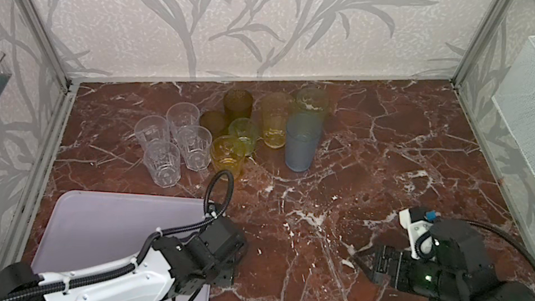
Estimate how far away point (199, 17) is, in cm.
112.1
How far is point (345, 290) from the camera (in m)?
0.856
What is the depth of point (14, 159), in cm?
103.4
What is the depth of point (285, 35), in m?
1.172
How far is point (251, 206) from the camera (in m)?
0.981
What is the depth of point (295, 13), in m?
1.114
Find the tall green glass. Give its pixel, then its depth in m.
(314, 97), 1.226 m
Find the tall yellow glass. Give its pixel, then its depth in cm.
(274, 116), 101.4 cm
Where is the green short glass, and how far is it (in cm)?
(244, 131), 106.3 cm
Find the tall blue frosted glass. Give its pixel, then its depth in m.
(303, 138), 1.000 m
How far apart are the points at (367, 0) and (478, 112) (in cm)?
47.7
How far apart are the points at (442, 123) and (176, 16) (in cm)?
78.4
